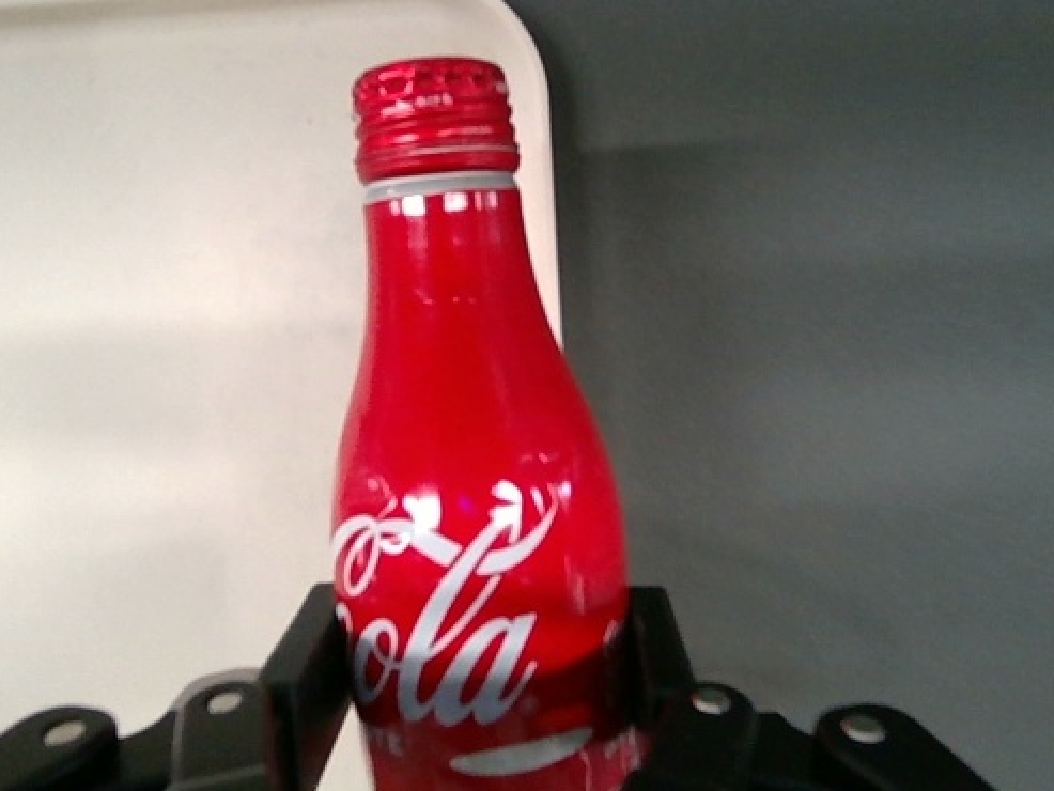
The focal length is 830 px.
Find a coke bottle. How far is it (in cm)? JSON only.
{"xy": [475, 524], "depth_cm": 12.4}
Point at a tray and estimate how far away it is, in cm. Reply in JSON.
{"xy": [101, 257], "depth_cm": 22.2}
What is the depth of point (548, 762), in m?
0.128
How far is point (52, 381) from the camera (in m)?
0.227
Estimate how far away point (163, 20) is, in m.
0.215
